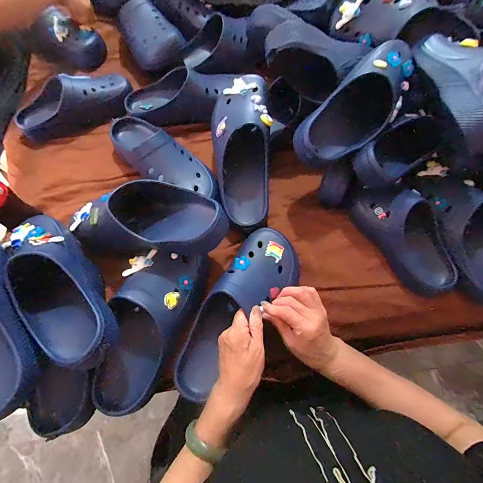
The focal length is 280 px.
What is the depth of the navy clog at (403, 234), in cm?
48.2
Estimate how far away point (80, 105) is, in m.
0.584
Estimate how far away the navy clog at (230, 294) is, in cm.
43.2
